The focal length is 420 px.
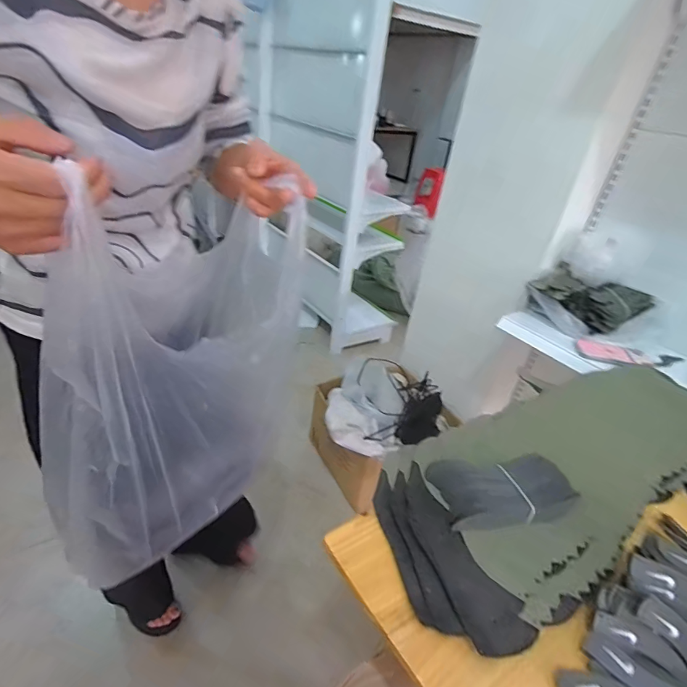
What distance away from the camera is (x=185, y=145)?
59.3 cm

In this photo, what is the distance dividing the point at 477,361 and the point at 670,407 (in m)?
0.841

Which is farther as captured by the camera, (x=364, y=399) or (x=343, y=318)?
(x=343, y=318)

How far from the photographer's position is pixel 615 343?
109.8 cm

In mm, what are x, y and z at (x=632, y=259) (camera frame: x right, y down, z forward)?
(911, -262, 1367)

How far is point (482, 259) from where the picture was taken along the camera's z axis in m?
1.637

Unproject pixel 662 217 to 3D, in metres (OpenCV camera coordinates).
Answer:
(0.985, -0.389, 1.346)

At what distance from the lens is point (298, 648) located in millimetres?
1243

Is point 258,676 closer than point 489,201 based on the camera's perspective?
Yes

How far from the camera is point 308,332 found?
8.264 feet

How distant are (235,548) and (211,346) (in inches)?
41.38

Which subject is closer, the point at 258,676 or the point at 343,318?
the point at 258,676

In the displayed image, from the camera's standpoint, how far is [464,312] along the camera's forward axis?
5.634 ft

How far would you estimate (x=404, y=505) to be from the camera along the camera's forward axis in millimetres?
607

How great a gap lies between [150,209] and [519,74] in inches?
51.20

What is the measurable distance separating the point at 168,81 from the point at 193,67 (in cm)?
5.2

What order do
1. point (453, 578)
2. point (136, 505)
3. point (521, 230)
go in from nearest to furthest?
point (136, 505) < point (453, 578) < point (521, 230)

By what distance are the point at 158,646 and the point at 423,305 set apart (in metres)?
1.464

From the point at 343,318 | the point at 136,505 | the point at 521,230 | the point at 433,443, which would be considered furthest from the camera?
the point at 343,318

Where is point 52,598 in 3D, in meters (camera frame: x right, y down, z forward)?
(-0.837, 0.733, 1.182)

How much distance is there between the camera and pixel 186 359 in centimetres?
41.7

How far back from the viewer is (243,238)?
1.842 feet

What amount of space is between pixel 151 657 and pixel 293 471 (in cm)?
70.7
